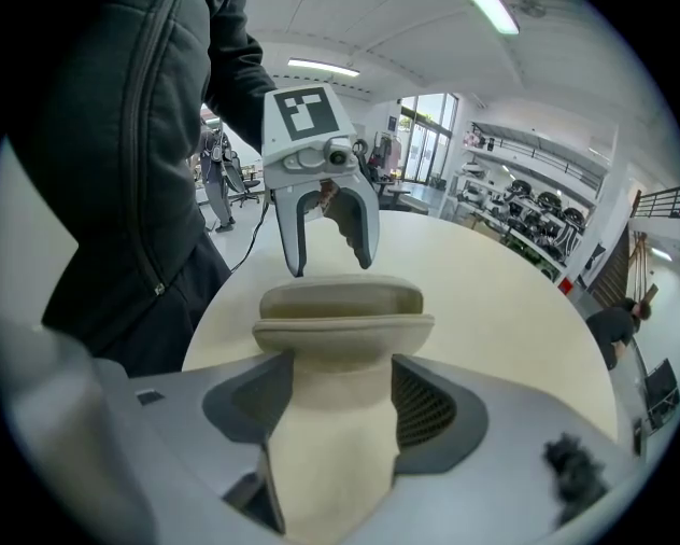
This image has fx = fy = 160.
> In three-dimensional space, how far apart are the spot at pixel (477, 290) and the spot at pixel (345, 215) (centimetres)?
32 cm.
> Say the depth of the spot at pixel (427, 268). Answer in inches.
13 in.
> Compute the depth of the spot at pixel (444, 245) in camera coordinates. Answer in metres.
0.43 m.
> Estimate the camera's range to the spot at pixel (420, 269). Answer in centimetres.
32 cm.
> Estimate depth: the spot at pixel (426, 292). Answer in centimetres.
27 cm.
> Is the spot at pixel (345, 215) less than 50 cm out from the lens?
Yes.
